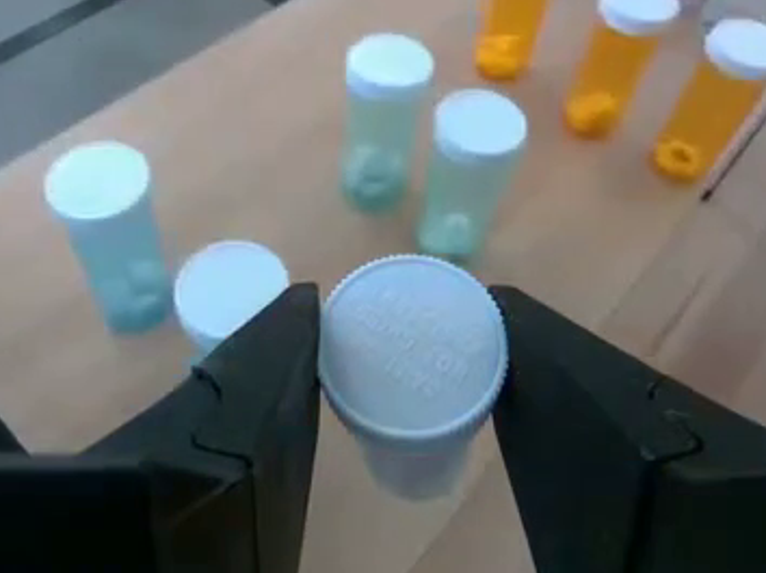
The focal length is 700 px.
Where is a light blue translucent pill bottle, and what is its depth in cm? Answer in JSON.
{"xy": [479, 117], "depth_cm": 20.8}
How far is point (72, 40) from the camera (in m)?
1.759
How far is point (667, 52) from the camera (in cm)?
32.2
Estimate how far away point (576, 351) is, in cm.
8.2
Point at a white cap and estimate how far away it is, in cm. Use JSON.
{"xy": [386, 59], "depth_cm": 21.7}
